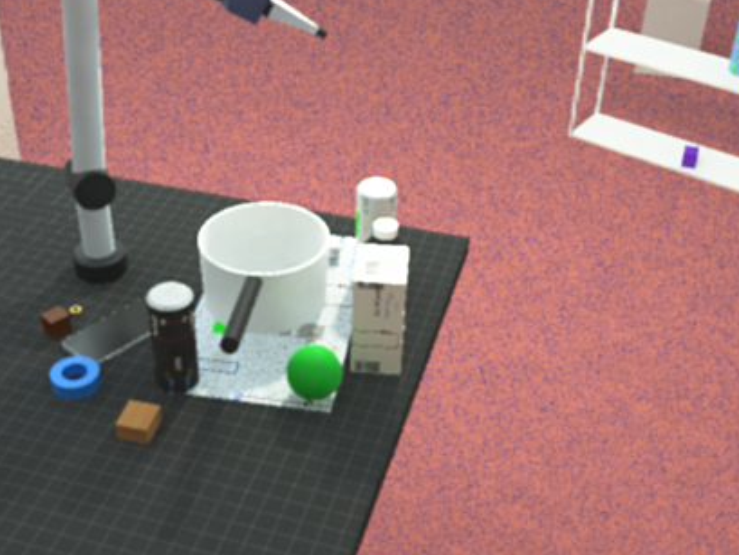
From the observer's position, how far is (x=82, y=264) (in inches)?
57.83

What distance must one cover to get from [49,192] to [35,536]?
701 millimetres

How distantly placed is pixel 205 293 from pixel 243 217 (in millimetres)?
124

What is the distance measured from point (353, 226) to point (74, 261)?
407 millimetres

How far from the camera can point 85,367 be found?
1.319 m

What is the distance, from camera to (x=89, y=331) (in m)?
1.388

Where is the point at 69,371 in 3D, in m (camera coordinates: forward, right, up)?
(1.323, -0.367, -0.115)

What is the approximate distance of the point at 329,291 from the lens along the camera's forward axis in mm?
1488

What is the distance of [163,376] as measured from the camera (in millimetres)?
1290

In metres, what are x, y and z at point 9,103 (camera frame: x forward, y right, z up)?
(2.787, -0.925, 0.447)

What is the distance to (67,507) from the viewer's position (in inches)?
45.53

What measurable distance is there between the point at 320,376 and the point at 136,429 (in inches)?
8.60

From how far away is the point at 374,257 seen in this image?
4.308ft

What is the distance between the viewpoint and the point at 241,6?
1378 mm
